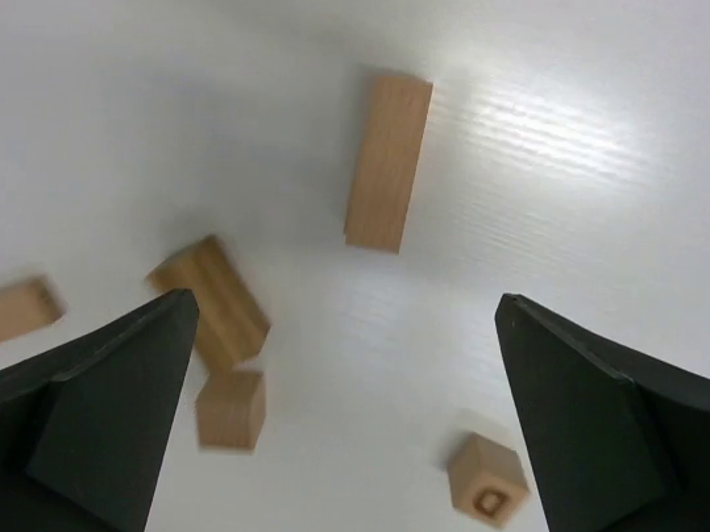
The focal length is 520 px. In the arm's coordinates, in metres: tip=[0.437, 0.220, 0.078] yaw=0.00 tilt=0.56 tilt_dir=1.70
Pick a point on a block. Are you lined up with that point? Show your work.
Block: at (385, 171)
Going straight down, the gripper lands at: (358, 227)
Gap right in the image ≈ 0.011 m
Gap up in the image ≈ 0.024 m
Image right, in the arm's axes = (cos(yaw), sin(yaw)) = (cos(0.00), sin(0.00)) = (1.000, 0.000)
Image up, in the arm's axes = (-sin(yaw), cos(yaw)) = (0.000, 1.000)
Move = gap right * image right + gap up * image up = 0.011 * (1.000, 0.000) + 0.024 * (0.000, 1.000) = (0.011, 0.024) m
Goal = tip + move = (0.437, 0.220) + (0.011, 0.024) = (0.448, 0.244) m
Distance to move = sqrt(0.011^2 + 0.024^2) = 0.026 m
Lined up (within 0.02 m)? 0.026 >= 0.02, so no
